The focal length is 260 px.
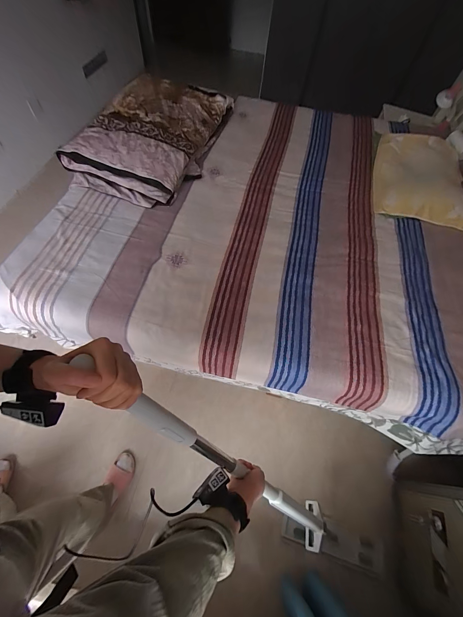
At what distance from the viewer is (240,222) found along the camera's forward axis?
3.760 ft

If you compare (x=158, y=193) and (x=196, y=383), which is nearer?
(x=158, y=193)

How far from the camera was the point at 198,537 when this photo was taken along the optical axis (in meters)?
0.388

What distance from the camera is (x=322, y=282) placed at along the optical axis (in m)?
1.017

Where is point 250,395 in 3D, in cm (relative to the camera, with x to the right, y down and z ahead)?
(10.0, 45.5, 136.4)

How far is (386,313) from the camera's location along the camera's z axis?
96.3 cm

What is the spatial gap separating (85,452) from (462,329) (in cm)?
162.1

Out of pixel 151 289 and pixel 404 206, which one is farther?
pixel 404 206

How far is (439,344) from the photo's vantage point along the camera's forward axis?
0.894 m

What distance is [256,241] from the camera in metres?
1.097

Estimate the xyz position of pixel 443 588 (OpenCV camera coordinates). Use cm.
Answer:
(66.3, 87.6, 82.0)

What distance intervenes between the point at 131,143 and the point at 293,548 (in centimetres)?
181.6

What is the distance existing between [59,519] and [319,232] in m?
1.264

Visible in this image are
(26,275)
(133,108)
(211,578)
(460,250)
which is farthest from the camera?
(133,108)

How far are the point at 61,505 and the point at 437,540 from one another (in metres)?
1.172

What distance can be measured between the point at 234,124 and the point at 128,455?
177.1 cm

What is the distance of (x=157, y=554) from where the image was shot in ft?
1.161

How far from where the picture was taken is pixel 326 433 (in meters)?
1.301

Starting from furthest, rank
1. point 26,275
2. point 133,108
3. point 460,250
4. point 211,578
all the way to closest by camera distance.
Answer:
point 133,108
point 460,250
point 26,275
point 211,578

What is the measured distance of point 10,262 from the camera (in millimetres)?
970

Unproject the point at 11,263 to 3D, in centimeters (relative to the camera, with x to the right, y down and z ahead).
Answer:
(-81.2, -16.8, 96.9)

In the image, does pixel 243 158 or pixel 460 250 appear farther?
pixel 243 158

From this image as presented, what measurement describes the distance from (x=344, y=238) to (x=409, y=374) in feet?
1.951
